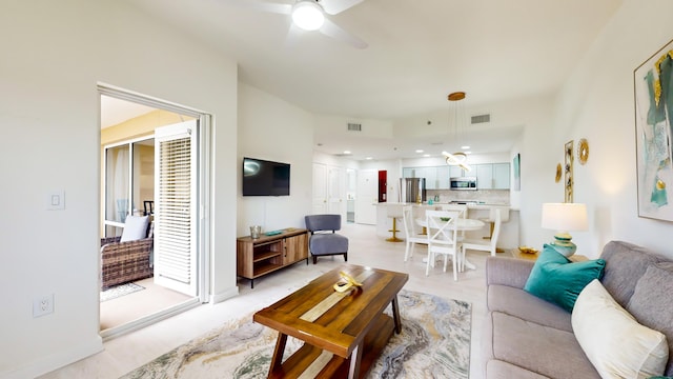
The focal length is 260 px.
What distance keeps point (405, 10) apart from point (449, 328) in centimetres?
274

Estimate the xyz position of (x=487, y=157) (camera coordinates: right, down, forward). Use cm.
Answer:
(446, -95, 778)

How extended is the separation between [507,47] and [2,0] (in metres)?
3.97

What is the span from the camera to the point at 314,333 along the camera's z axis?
55.2 inches

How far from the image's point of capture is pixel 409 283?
3.45 meters

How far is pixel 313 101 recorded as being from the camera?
4352mm

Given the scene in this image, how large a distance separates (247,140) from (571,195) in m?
4.13

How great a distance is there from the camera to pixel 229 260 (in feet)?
9.93

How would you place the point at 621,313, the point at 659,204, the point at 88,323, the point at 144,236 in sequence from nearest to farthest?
the point at 621,313, the point at 659,204, the point at 88,323, the point at 144,236

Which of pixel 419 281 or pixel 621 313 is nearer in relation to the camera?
pixel 621 313

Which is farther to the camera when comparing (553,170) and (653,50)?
(553,170)

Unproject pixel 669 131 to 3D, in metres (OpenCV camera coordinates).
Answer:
(1.83, -0.32, 1.45)

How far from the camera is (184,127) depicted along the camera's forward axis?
9.75 ft

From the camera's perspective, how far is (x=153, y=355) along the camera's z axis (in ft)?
6.43

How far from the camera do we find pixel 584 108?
278cm

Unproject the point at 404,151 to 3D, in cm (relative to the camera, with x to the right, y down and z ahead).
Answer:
(184, -104, 713)

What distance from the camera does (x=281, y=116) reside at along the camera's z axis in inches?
169

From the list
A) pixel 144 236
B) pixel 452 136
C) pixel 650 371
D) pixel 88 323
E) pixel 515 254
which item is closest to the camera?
pixel 650 371

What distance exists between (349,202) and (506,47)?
289 inches

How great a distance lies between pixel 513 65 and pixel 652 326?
300 cm

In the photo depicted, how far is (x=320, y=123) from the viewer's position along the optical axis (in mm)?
5113

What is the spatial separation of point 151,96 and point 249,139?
4.87 ft
